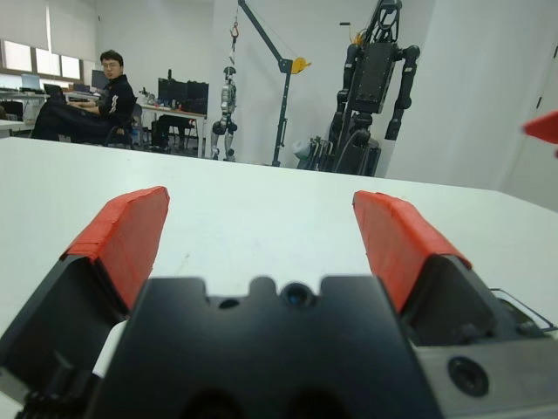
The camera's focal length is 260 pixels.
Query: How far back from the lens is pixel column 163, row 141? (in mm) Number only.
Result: 2564
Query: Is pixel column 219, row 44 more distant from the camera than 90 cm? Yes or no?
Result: yes
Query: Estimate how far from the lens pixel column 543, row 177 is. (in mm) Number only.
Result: 1710
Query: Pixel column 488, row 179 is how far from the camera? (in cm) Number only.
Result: 195.4
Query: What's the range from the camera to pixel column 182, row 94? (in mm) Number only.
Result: 2570
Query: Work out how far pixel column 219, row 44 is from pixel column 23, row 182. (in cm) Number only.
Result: 194.2
